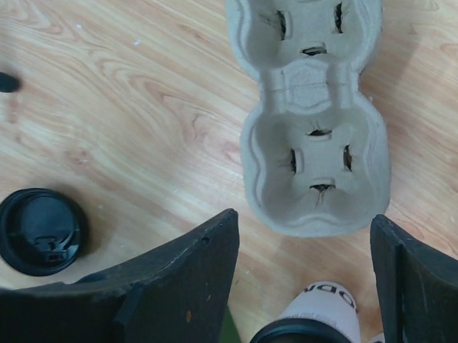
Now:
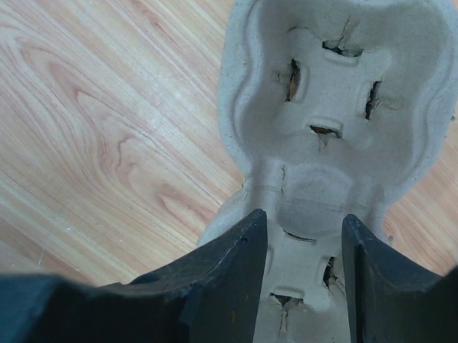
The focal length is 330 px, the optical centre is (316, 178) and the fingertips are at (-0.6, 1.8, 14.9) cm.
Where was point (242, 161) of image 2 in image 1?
[252, 72]
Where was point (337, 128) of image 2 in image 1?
[321, 46]
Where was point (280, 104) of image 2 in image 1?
[278, 43]
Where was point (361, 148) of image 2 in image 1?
[343, 55]
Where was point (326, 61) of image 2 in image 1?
[300, 3]
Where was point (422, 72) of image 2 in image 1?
out of view
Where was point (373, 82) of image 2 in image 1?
[336, 5]
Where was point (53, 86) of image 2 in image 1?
[149, 97]
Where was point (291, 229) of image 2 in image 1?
[309, 129]
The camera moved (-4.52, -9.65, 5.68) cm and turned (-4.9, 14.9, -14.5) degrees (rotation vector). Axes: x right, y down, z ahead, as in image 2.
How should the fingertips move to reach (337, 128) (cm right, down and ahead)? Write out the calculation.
In image 1: (321, 46)
Lens distortion: small
Without the rotation = (321, 46) rotated by (4.9, -14.9, 14.5) degrees = (272, 4)
Shift in y = 4 - 128 = -124 px
Pixels from centre = 4 - 178 = -174 px
Depth = (focal length * move down - pixels from centre * move ahead) / shift = (330 * (-9.65) - (-174) * 5.68) / (-124) = (-3184.5 - (-988.32)) / (-124) = -2196.18 / (-124) = 17.7 cm
Right of the camera = (x - centre x) * depth / focal length = (337 - 316) * 17.7 / 330 = 1.1 cm
Down from the camera = (y - centre y) * depth / focal length = (128 - 178) * 17.7 / 330 = -2.7 cm
Offset = (right, down, depth) - fingertips = (1.1, -2.7, 17.7) - (-0.6, 1.8, 14.9) = (1.7, -4.5, 2.8) cm
Between the fingers? no
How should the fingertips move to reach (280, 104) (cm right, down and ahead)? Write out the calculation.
In image 1: (278, 43)
Lens distortion: small
Without the rotation = (278, 43) rotated by (4.9, -14.9, 14.5) degrees = (227, -17)
Shift in y = -17 - 104 = -121 px
Pixels from centre = -17 - 178 = -195 px
Depth = (focal length * move down - pixels from centre * move ahead) / shift = (330 * (-9.65) - (-195) * 5.68) / (-121) = (-3184.5 - (-1107.6)) / (-121) = -2076.9 / (-121) = 17.2 cm
Right of the camera = (x - centre x) * depth / focal length = (280 - 316) * 17.2 / 330 = -1.9 cm
Down from the camera = (y - centre y) * depth / focal length = (104 - 178) * 17.2 / 330 = -3.9 cm
Offset = (right, down, depth) - fingertips = (-1.9, -3.9, 17.2) - (-0.6, 1.8, 14.9) = (-1.3, -5.7, 2.3) cm
Between the fingers? no
